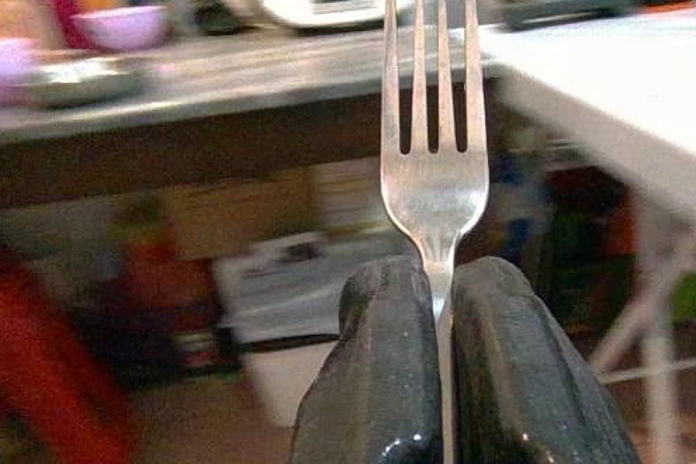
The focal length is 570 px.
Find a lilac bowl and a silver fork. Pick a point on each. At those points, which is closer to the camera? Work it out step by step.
Lilac bowl: pixel (123, 30), depth ≈ 96.2 cm
Silver fork: pixel (432, 191), depth ≈ 11.6 cm
Depths: 11.6 < 96.2
Closer: silver fork
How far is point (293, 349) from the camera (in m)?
1.025
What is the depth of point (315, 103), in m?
0.626
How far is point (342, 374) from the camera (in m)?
0.067
